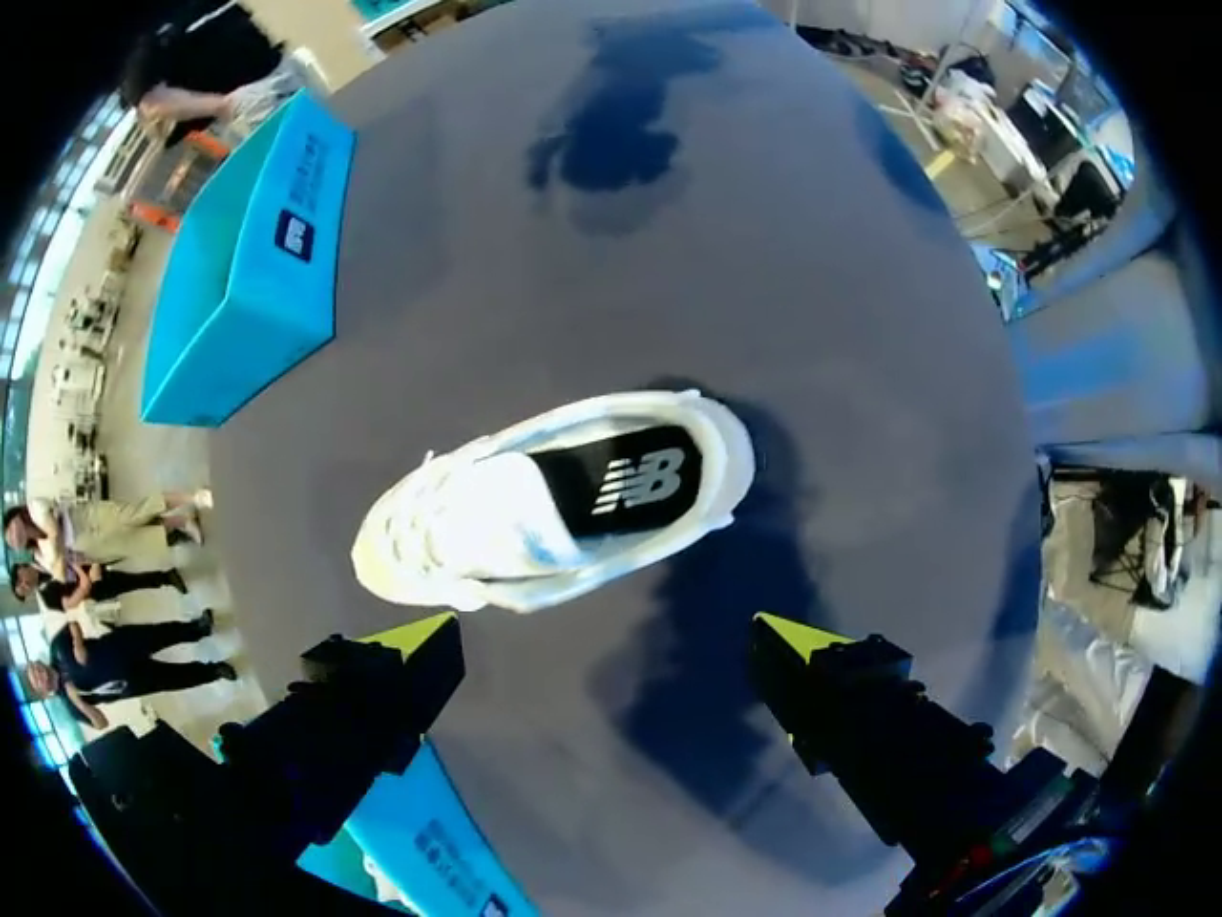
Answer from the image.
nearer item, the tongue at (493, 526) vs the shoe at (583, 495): The tongue
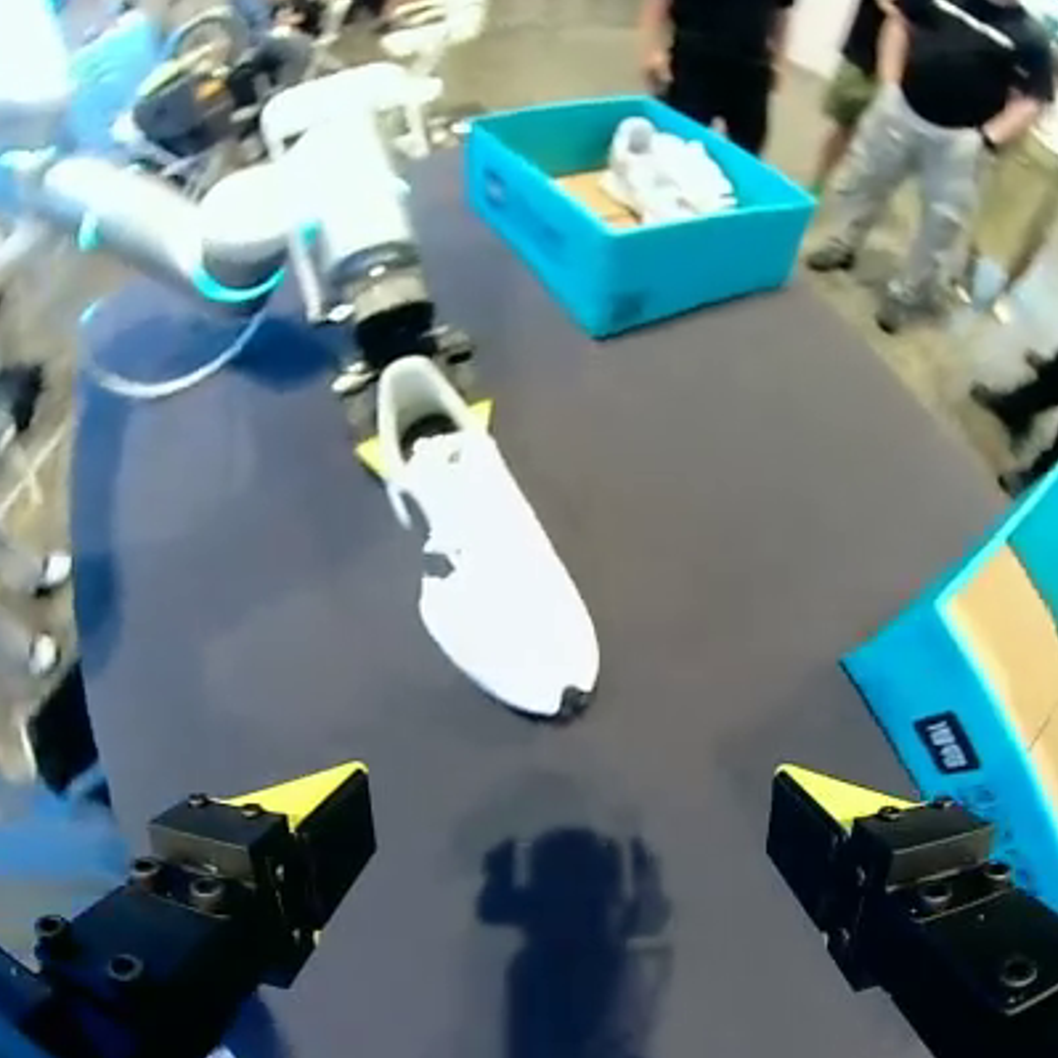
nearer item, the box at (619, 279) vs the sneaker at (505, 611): The sneaker
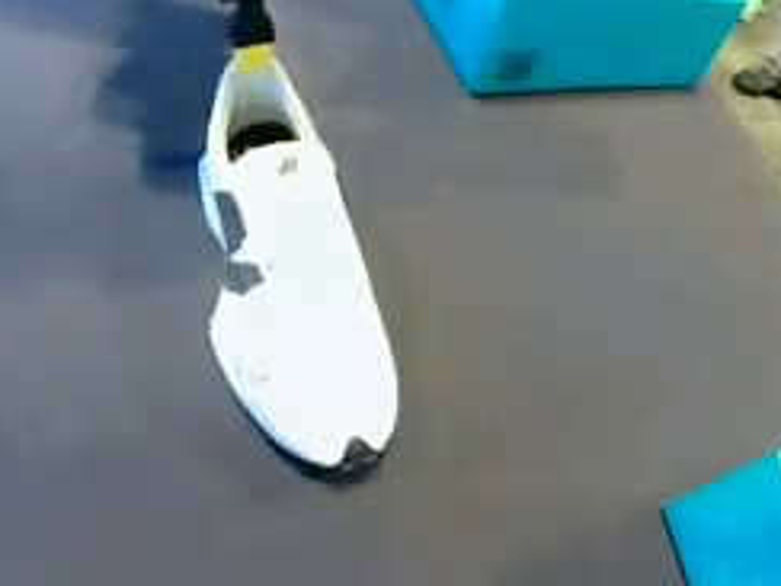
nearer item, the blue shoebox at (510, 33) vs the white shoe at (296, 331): The white shoe
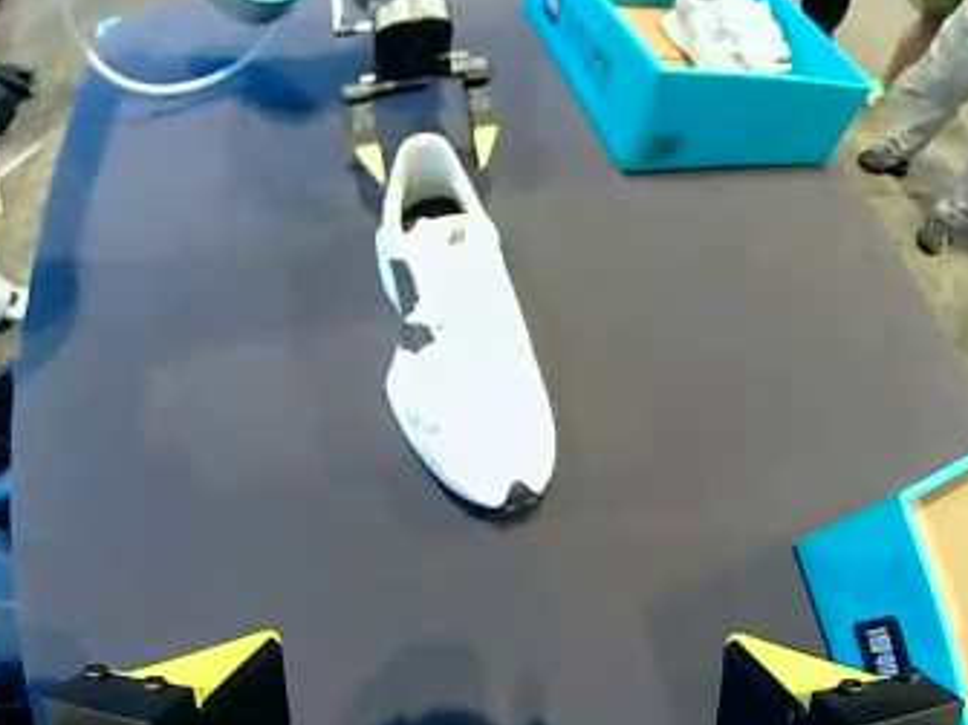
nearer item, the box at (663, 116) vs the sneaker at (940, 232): The box
